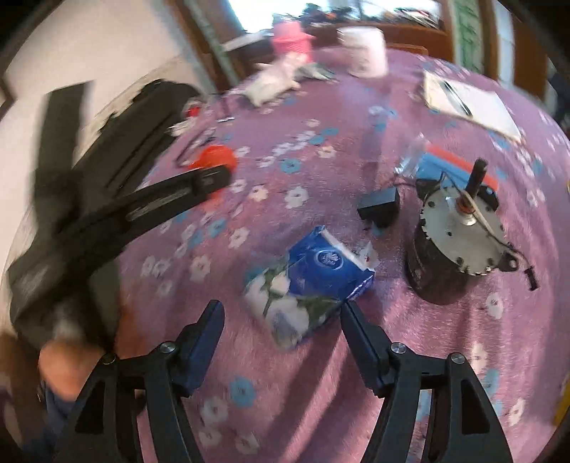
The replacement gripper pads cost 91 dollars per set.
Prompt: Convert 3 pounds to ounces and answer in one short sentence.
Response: 3 pounds is equal to 48 ounces.

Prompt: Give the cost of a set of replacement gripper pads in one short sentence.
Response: A set of replacement gripper pads costs 91 dollars.

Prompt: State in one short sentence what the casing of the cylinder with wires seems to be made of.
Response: The casing seems to be made of metal.

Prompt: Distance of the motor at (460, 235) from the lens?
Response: Approximately 8.3 centimeters.

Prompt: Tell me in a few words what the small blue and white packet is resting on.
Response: the floral-patterned tablecloth

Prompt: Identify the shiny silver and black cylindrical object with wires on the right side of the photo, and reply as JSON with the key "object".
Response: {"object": "motor"}

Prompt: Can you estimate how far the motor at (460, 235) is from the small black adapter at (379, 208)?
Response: About 7.0 centimeters.

